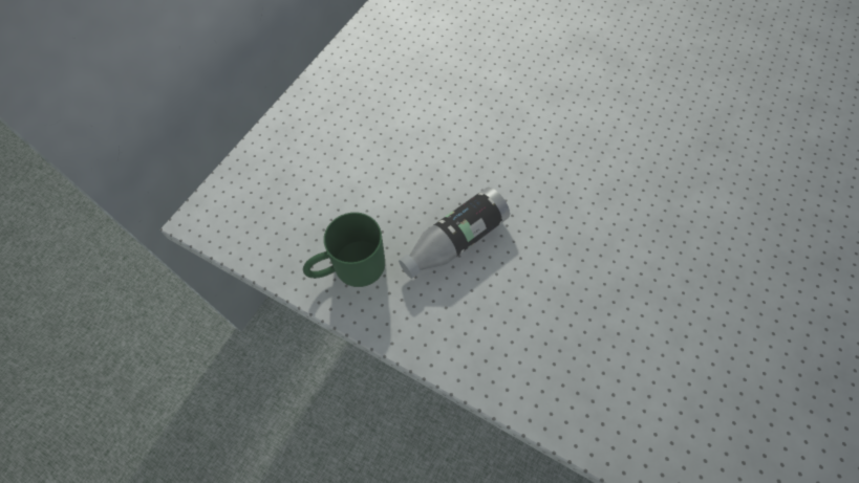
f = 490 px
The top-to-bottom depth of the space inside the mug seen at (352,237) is 3 inches.
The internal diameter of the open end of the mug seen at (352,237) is 3 inches.
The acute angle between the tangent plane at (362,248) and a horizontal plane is 0 degrees.
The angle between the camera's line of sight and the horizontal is 63 degrees.
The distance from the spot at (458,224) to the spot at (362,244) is 6 inches.
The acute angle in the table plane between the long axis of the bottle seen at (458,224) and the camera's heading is 50 degrees.
